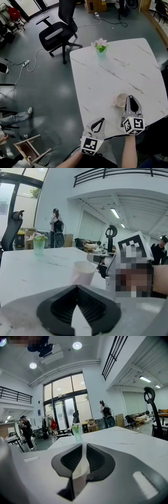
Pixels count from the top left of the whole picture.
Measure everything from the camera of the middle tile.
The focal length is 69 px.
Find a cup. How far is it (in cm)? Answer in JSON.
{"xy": [83, 273], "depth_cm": 21.0}
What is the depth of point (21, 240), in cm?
219.2
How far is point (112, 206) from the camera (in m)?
2.714
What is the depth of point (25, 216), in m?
2.221
